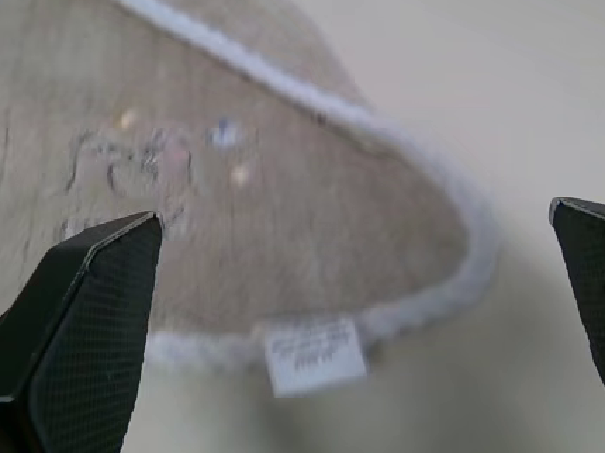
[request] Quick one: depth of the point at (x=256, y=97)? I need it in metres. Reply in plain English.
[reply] 0.212 m from the camera.
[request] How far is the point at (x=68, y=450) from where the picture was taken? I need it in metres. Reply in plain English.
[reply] Looks like 0.065 m.
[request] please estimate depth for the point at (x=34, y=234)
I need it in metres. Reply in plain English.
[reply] 0.168 m from the camera.
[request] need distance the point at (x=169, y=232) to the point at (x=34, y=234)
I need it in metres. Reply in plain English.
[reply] About 0.040 m apart.
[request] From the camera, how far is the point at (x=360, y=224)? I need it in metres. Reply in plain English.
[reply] Its depth is about 0.188 m.
